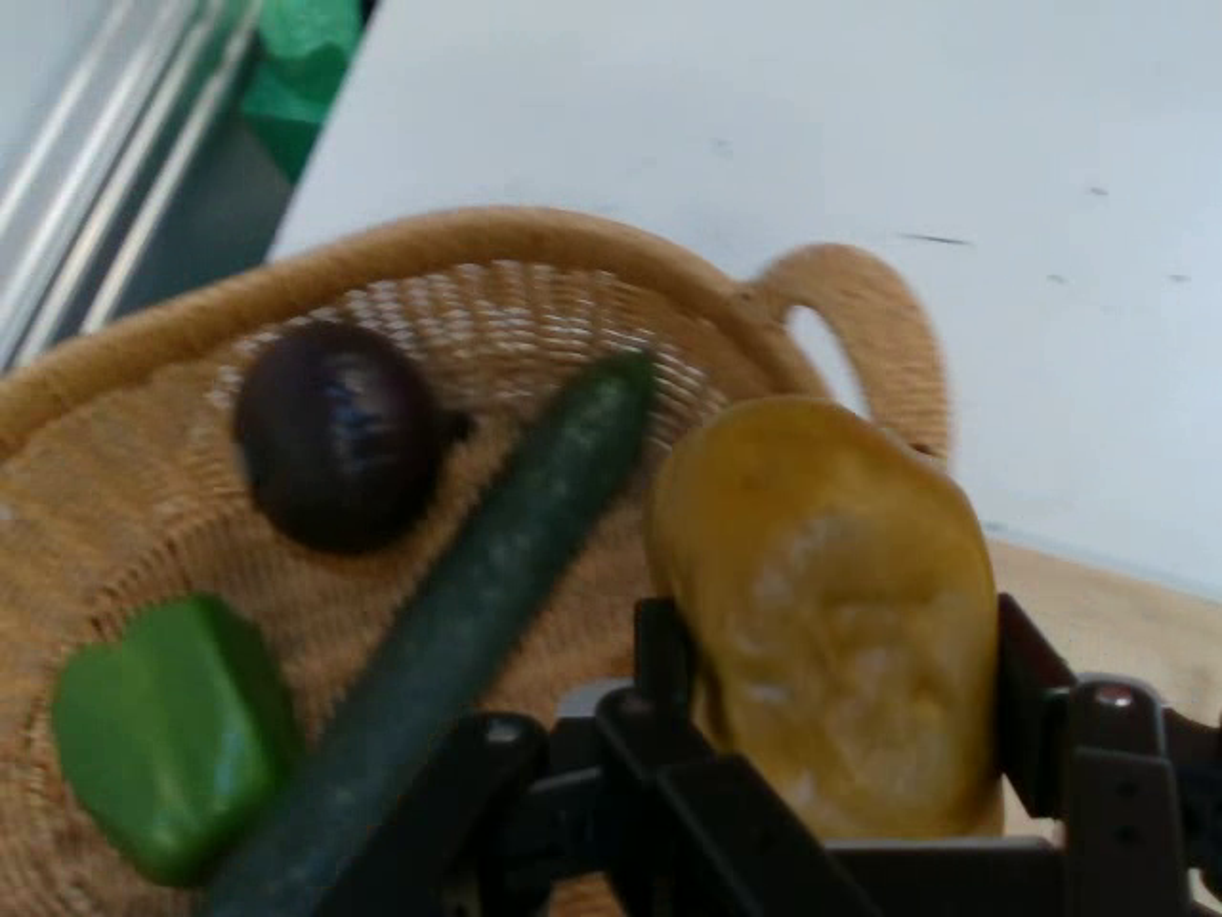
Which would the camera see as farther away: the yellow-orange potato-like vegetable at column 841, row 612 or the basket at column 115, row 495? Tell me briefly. I'd go with the basket.
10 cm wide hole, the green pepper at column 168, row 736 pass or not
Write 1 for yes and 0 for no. 1
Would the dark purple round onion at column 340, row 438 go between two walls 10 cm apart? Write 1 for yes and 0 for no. 1
